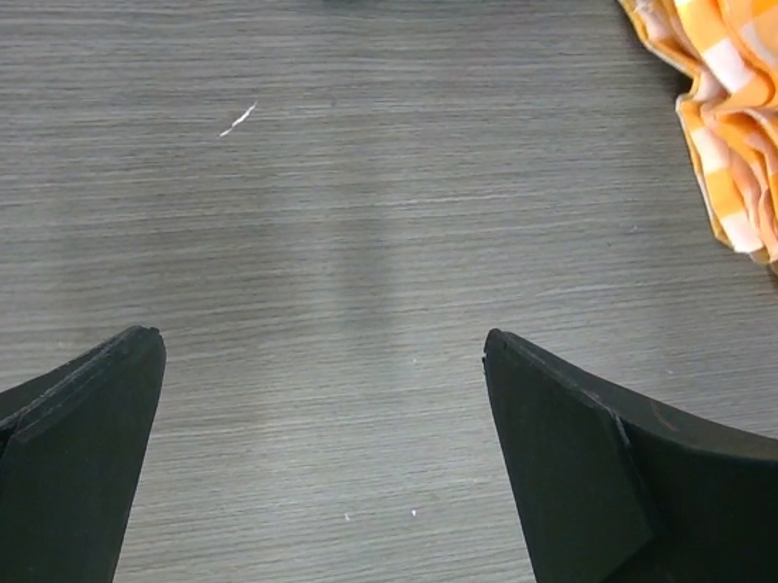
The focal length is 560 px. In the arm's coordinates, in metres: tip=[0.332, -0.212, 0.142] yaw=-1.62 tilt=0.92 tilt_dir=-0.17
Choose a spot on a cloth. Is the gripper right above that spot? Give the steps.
Cloth: pixel (709, 7)
Where the gripper would land: (286, 323)
Gap right in the picture ~ 0.203 m
Gap up in the picture ~ 0.153 m
Picture right, in the arm's axes = (cos(yaw), sin(yaw)) = (cos(-1.62), sin(-1.62)) = (-0.049, -0.999)
Picture up, in the arm's axes = (-sin(yaw), cos(yaw)) = (0.999, -0.049)
Move = gap right * picture right + gap up * picture up = 0.203 * (-0.049, -0.999) + 0.153 * (0.999, -0.049) = (0.143, -0.210) m
Target = tip + move = (0.332, -0.212) + (0.143, -0.210) = (0.475, -0.422) m
Distance to move = sqrt(0.143**2 + (-0.210)**2) = 0.254 m
Lined up (within 0.02 m)? 0.254 >= 0.02, so no
